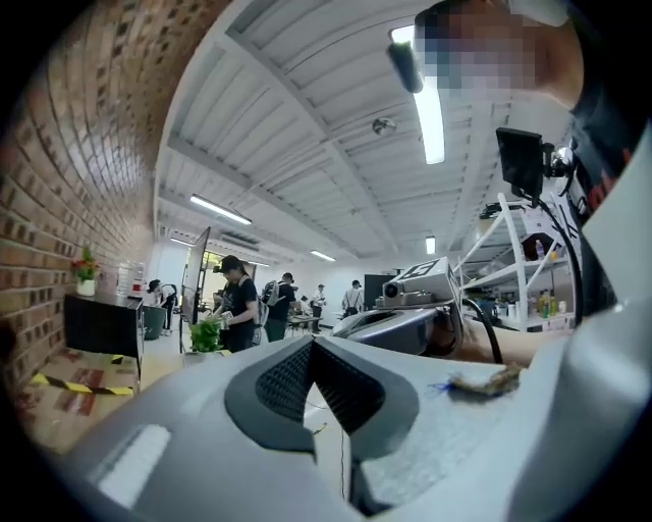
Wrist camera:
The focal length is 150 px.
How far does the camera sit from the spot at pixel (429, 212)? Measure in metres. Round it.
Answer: 2.75m
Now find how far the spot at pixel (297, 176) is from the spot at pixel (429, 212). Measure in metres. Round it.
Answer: 2.59m
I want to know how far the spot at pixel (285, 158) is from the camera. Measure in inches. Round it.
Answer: 72in
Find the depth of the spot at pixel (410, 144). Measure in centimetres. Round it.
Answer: 143cm
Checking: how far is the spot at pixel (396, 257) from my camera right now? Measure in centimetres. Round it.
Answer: 441cm
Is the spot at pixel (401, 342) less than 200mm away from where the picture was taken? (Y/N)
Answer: Y
